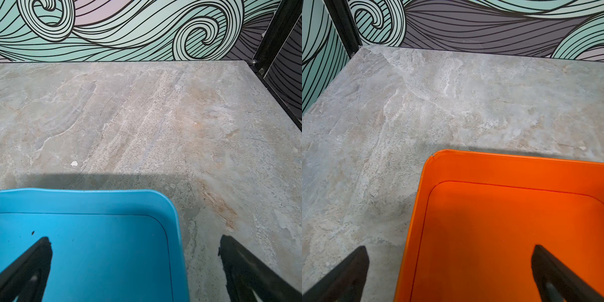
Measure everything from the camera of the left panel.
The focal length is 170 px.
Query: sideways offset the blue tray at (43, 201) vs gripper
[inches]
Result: left: 3.0 in
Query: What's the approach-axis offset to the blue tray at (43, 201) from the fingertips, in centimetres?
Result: 4.9 cm
